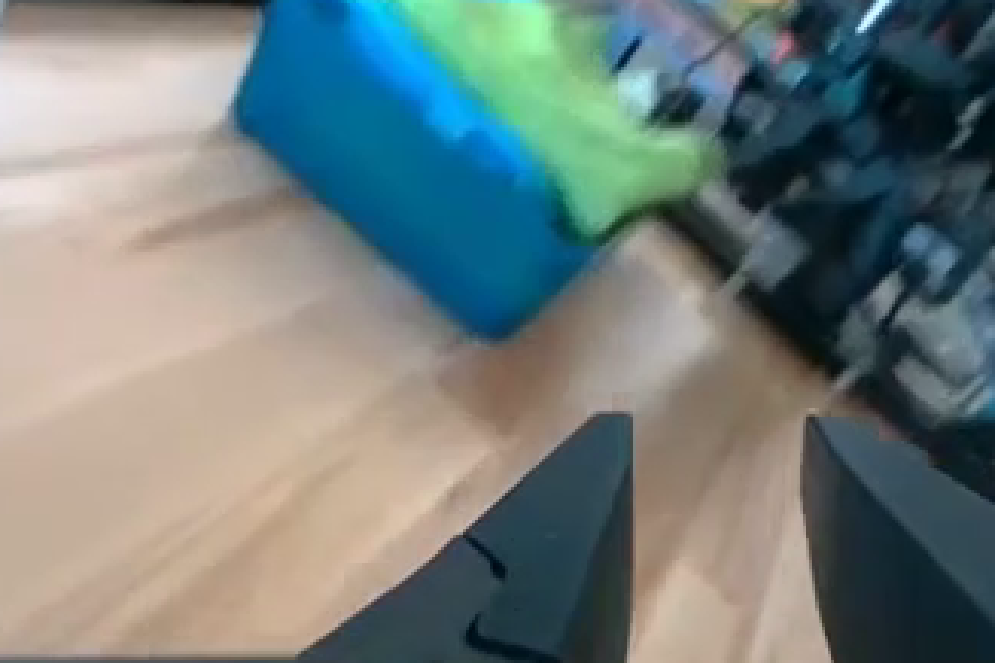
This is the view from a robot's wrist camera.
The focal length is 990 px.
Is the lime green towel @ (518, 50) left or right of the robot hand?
Left, I think.

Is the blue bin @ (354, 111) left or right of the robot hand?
Left, I think.

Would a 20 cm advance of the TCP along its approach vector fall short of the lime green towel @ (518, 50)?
yes

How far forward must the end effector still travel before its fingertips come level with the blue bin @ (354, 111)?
34.4 cm ahead.

